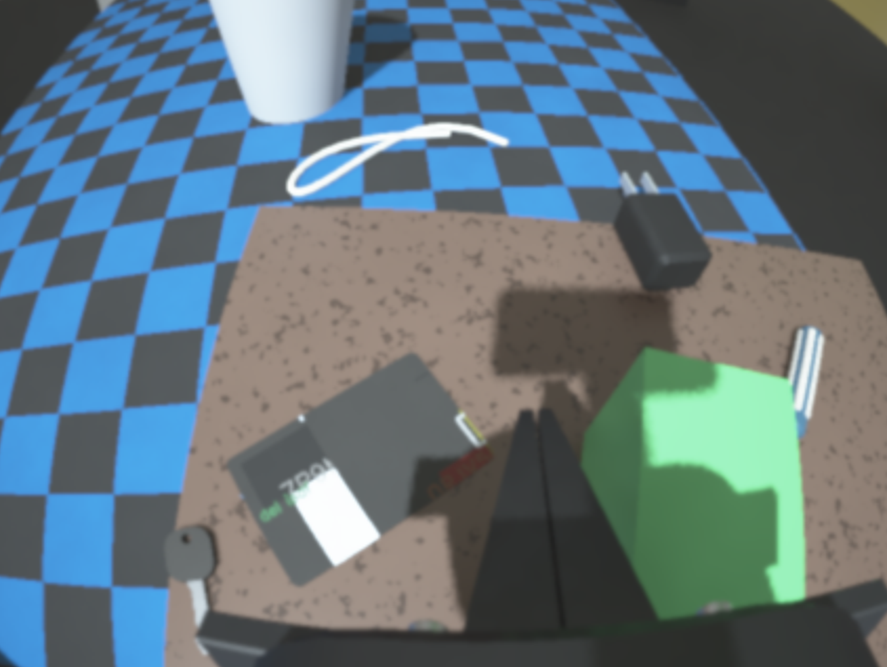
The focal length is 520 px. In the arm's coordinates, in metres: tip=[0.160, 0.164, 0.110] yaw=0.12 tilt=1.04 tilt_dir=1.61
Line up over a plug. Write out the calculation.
Plug: at (661, 238)
Going straight down, the gripper lands at: (499, 491)
Offset right in the image: about 0.071 m
Offset up in the image: about 0.105 m
Image right, in the arm's axes = (cos(yaw), sin(yaw)) = (cos(0.12), sin(0.12)) = (0.993, 0.120)
Image up, in the arm's axes = (-sin(yaw), cos(yaw)) = (-0.120, 0.993)
Move = offset right * image right + offset up * image up = 0.071 * (0.993, 0.120) + 0.105 * (-0.120, 0.993) = (0.058, 0.113) m
Target = tip + move = (0.160, 0.164) + (0.058, 0.113) = (0.218, 0.277) m
Distance to move = sqrt(0.058^2 + 0.113^2) = 0.127 m
Lined up before the move (within 0.02 m)? 0.127 >= 0.02, so no
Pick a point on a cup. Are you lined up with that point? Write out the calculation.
Cup: at (286, 19)
Going straight down, the gripper lands at: (499, 491)
Offset right in the image: about -0.116 m
Offset up in the image: about 0.203 m
Image right, in the arm's axes = (cos(yaw), sin(yaw)) = (cos(0.12), sin(0.12)) = (0.993, 0.120)
Image up, in the arm's axes = (-sin(yaw), cos(yaw)) = (-0.120, 0.993)
Move = offset right * image right + offset up * image up = -0.116 * (0.993, 0.120) + 0.203 * (-0.120, 0.993) = (-0.140, 0.188) m
Target = tip + move = (0.160, 0.164) + (-0.140, 0.188) = (0.020, 0.352) m
Distance to move = sqrt((-0.140)^2 + 0.188^2) = 0.234 m
Lined up (within 0.02 m)? 0.234 >= 0.02, so no
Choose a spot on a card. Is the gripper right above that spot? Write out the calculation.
Card: at (356, 468)
Going straight down, the gripper lands at: (499, 491)
Offset right in the image: about -0.051 m
Offset up in the image: about 0.006 m
Image right, in the arm's axes = (cos(yaw), sin(yaw)) = (cos(0.12), sin(0.12)) = (0.993, 0.120)
Image up, in the arm's axes = (-sin(yaw), cos(yaw)) = (-0.120, 0.993)
Move = offset right * image right + offset up * image up = -0.051 * (0.993, 0.120) + 0.006 * (-0.120, 0.993) = (-0.051, 0.000) m
Target = tip + move = (0.160, 0.164) + (-0.051, 0.000) = (0.109, 0.164) m
Distance to move = sqrt((-0.051)^2 + 0.000^2) = 0.051 m
Lined up (within 0.02 m)? 0.051 >= 0.02, so no
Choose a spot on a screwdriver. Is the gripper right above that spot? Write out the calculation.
Screwdriver: at (803, 375)
Going straight down, the gripper lands at: (499, 491)
Offset right in the image: about 0.137 m
Offset up in the image: about 0.045 m
Image right, in the arm's axes = (cos(yaw), sin(yaw)) = (cos(0.12), sin(0.12)) = (0.993, 0.120)
Image up, in the arm's axes = (-sin(yaw), cos(yaw)) = (-0.120, 0.993)
Move = offset right * image right + offset up * image up = 0.137 * (0.993, 0.120) + 0.045 * (-0.120, 0.993) = (0.131, 0.061) m
Target = tip + move = (0.160, 0.164) + (0.131, 0.061) = (0.291, 0.225) m
Distance to move = sqrt(0.131^2 + 0.061^2) = 0.145 m
Lined up (within 0.02 m)? 0.145 >= 0.02, so no
